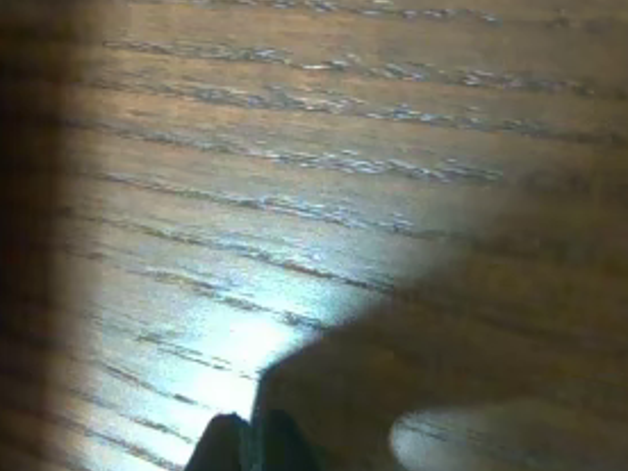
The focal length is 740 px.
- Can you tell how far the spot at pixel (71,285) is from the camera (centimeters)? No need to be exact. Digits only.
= 11
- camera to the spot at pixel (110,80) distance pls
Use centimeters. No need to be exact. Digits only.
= 10
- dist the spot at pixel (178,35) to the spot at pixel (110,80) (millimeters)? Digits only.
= 13
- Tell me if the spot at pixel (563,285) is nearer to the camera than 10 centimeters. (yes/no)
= Yes.
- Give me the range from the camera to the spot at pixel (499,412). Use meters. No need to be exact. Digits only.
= 0.09
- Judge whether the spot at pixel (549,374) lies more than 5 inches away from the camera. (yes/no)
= No.
